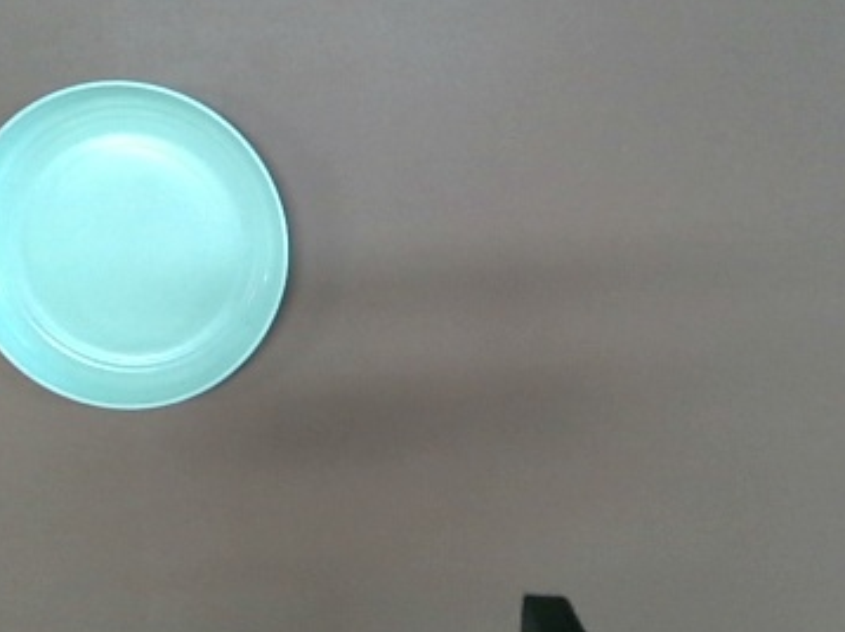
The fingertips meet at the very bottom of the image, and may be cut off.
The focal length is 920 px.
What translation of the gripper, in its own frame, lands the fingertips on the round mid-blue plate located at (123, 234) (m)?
Left 0.108 metres / up 0.044 metres / forward 0.410 metres.
